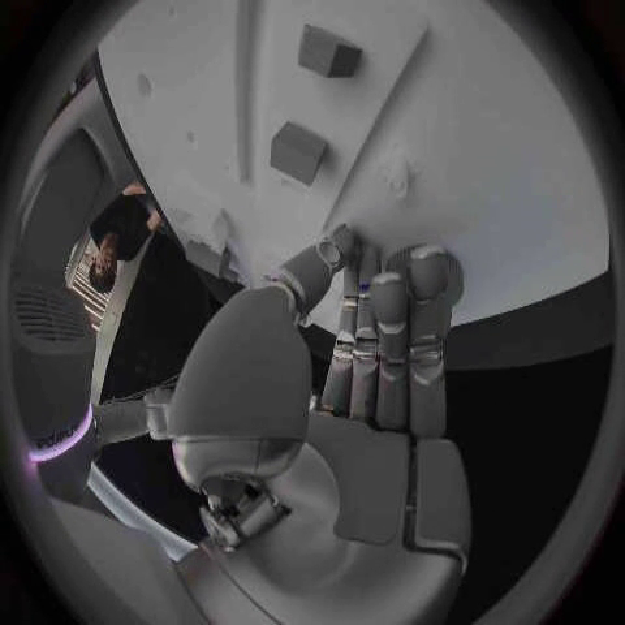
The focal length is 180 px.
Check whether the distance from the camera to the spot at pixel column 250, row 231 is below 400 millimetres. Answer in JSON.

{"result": true}

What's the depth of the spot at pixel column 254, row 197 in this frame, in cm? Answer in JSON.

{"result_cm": 13}

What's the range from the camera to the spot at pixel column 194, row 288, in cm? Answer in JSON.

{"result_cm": 125}

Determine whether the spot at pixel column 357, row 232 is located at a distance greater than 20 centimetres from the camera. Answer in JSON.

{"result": false}

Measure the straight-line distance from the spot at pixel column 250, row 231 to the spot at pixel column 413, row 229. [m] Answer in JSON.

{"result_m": 0.15}

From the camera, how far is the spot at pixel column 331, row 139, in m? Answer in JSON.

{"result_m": 0.07}

